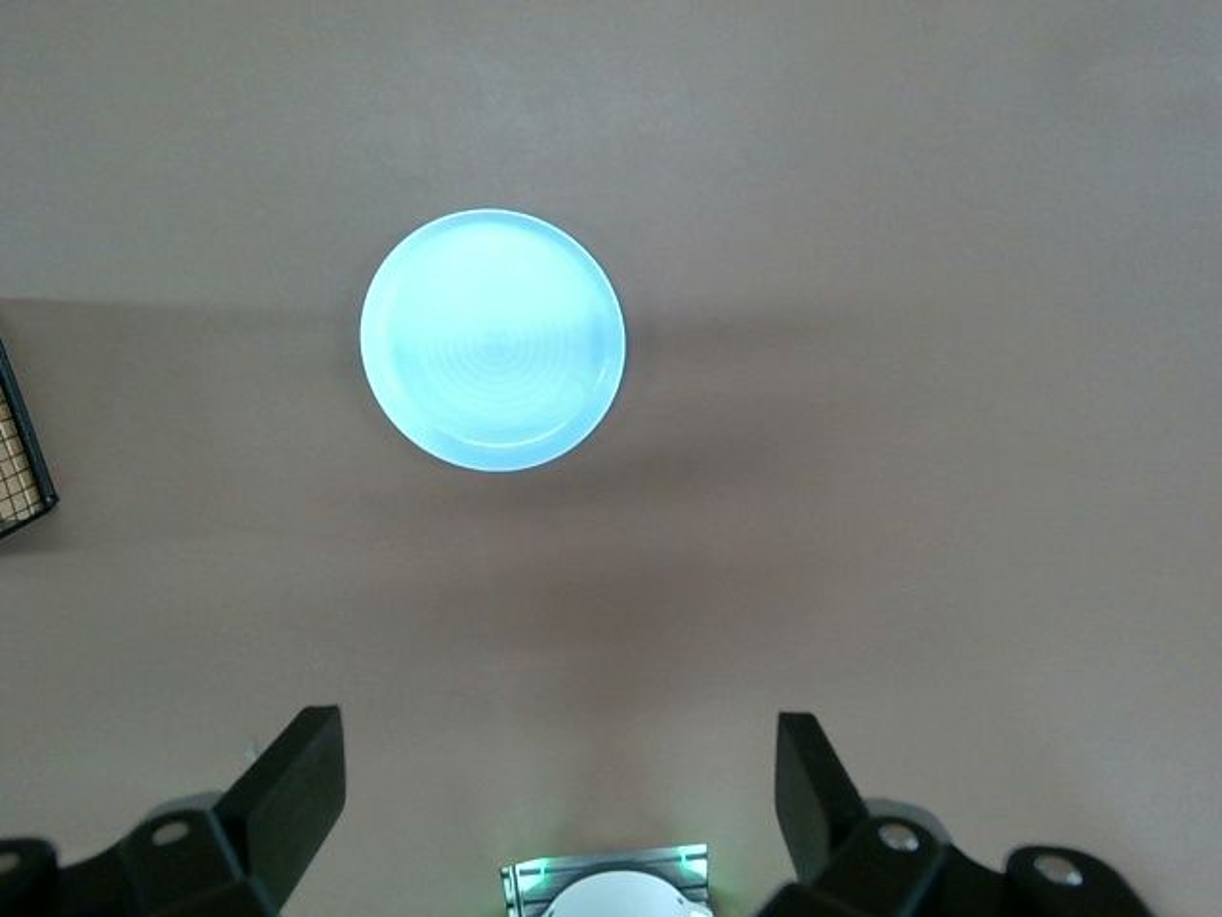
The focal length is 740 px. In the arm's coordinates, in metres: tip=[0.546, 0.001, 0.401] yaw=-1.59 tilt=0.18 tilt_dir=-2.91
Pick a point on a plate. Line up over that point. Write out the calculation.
Plate: at (493, 344)
Going straight down, the gripper lands at: (570, 385)
Gap right in the picture ≈ -0.055 m
Gap up in the picture ≈ 0.032 m
Picture right, in the arm's axes = (cos(yaw), sin(yaw)) = (cos(-1.59), sin(-1.59)) = (-0.019, -1.000)
Picture up, in the arm's axes = (-sin(yaw), cos(yaw)) = (1.000, -0.019)
Move = gap right × picture right + gap up × picture up = -0.055 × (-0.019, -1.000) + 0.032 × (1.000, -0.019) = (0.033, 0.054) m
New position = tip + move = (0.546, 0.001) + (0.033, 0.054) = (0.579, 0.055) m
Length of the move = √(0.033² + 0.054²) = 0.063 m
Lined up before the move (within 0.02 m)? 0.063 ≥ 0.02, so no
